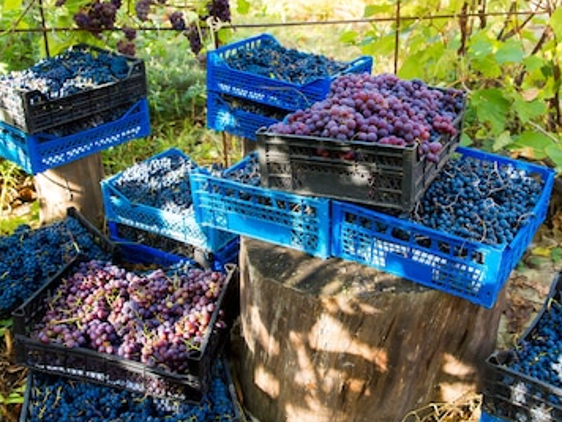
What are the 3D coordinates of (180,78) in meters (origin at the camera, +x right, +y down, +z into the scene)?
(-0.81, -1.08, 5.47)

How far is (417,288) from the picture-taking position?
2.49 meters

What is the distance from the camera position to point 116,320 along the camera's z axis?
291cm

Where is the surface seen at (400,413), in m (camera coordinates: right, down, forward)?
(0.50, 0.84, 2.81)

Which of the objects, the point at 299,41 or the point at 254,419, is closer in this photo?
the point at 254,419

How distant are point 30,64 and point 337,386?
3.03 m

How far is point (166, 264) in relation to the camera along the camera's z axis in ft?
11.6

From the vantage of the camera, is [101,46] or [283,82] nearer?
[283,82]

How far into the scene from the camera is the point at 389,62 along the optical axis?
6.13m

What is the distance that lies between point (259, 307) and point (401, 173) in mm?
850

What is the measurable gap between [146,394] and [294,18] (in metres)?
5.72

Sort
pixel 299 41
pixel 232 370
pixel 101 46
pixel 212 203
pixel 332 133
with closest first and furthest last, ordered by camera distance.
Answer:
pixel 332 133
pixel 212 203
pixel 232 370
pixel 101 46
pixel 299 41

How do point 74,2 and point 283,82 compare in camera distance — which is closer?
point 283,82

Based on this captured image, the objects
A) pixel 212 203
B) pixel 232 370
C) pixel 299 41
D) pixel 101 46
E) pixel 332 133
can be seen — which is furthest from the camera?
pixel 299 41

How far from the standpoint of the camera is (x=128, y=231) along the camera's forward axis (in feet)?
12.3

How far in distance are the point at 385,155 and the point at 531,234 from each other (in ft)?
2.42

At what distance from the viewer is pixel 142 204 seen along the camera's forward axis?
3409mm

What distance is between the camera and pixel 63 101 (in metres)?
3.18

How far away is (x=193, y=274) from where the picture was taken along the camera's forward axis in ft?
10.4

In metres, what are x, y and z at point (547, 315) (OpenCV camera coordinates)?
(1.12, 0.44, 2.79)

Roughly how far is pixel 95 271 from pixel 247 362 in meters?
0.85

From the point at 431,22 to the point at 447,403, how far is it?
91.0 inches

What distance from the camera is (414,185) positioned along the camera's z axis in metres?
2.29
